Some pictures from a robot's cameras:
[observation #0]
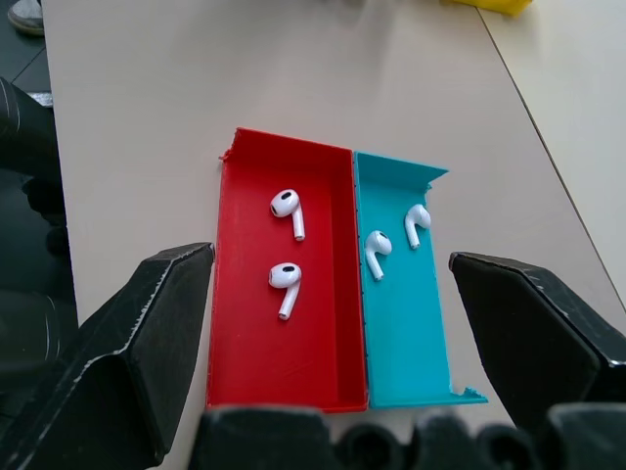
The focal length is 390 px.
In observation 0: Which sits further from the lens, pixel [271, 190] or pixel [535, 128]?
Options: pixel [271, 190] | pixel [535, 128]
pixel [535, 128]
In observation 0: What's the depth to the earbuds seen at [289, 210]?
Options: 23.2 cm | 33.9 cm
23.2 cm
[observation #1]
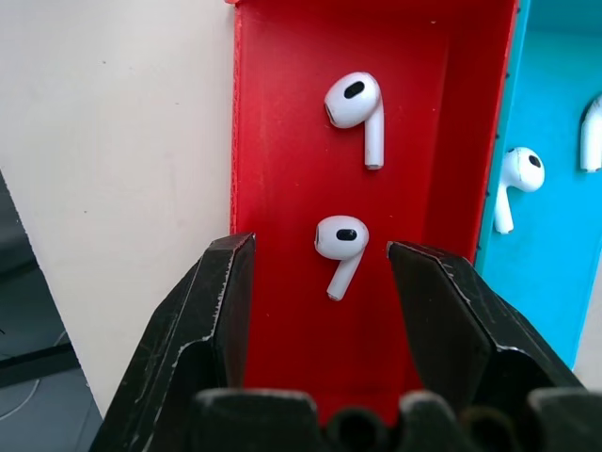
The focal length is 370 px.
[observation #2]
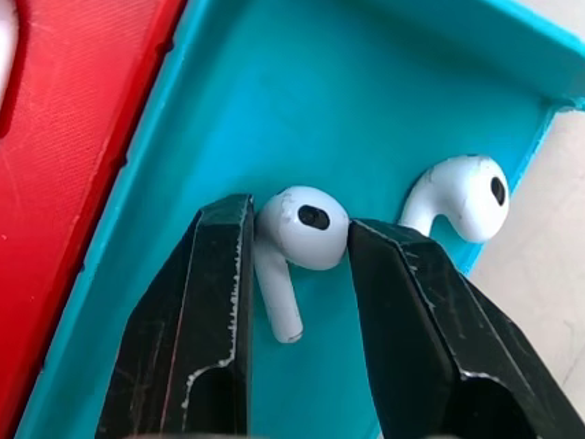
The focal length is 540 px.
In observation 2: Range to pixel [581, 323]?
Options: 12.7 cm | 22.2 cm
12.7 cm
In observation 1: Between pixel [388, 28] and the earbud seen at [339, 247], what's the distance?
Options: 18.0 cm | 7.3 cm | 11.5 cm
7.3 cm
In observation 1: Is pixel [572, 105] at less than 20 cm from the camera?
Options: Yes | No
Yes
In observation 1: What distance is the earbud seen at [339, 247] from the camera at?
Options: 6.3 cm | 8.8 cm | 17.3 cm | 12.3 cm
12.3 cm
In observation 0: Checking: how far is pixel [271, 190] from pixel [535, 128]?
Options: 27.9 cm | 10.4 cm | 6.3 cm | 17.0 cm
27.9 cm
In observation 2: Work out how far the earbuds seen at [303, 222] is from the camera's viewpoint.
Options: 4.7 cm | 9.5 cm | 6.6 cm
9.5 cm
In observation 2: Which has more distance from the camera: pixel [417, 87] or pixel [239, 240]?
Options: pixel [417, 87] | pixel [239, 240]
pixel [417, 87]
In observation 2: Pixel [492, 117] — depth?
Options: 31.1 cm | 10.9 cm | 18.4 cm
10.9 cm
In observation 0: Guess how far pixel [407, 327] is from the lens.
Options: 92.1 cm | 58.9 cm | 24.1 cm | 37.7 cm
24.1 cm
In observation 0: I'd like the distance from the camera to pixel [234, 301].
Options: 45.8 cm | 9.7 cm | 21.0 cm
21.0 cm
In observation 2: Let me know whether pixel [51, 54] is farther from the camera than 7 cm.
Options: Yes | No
Yes
